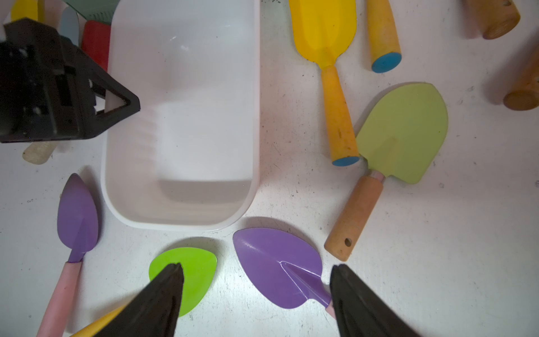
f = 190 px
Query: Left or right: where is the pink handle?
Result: left
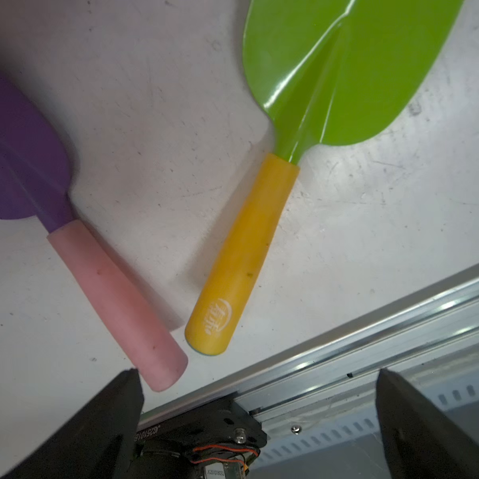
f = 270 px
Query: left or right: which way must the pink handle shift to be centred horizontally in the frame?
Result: right
